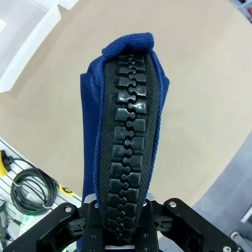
Any idea how far the navy pouch at <126, 120> is from the table at <211, 105> in centimetres? Roughly is fine. Answer in a sentence.
Between the navy pouch at <126, 120> and the table at <211, 105>, the distance is 37 cm.

Nearer to camera: the surface at <231, 200>, or the table at <211, 105>? Answer in a sentence.
Comparing the surface at <231, 200> and the table at <211, 105>, the smaller distance from the camera belongs to the table at <211, 105>.

Which is nearer in depth, the surface at <44, 94> or the navy pouch at <126, 120>? Answer in a sentence.
Looking at the surface at <44, 94> and the navy pouch at <126, 120>, what sits nearer the lens is the navy pouch at <126, 120>.

distance camera the surface at <101, 209>
Give it in centimetres. Roughly is fine. Answer in a sentence.
The z-distance from the camera to the surface at <101, 209> is 8 cm.

Guess how far the surface at <214, 35> is from the lens. Give it in centimetres. Roughly is fine. Answer in a sentence.
The distance between the lens and the surface at <214, 35> is 37 cm.

camera to the surface at <179, 174> longer than camera to the surface at <60, 38>? (Y/N)
Y

How much distance separates the camera from the surface at <129, 192> in centimetres? Roughly is fine. Answer in a sentence.
Relative to the camera, the surface at <129, 192> sits at a depth of 8 cm.

